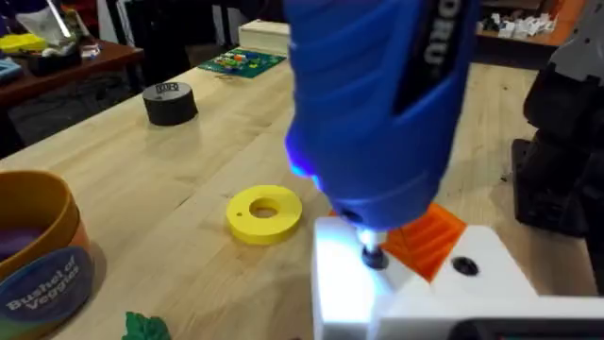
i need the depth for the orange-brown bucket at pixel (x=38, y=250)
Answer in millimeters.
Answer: 256 mm.
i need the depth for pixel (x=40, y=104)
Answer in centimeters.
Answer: 295.9 cm.
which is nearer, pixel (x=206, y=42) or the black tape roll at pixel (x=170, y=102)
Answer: The black tape roll at pixel (x=170, y=102).
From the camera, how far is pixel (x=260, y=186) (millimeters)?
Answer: 442 mm.
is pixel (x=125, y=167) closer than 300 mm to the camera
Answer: No.
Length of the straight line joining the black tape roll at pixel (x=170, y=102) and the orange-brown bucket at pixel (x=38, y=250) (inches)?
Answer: 15.1 in.
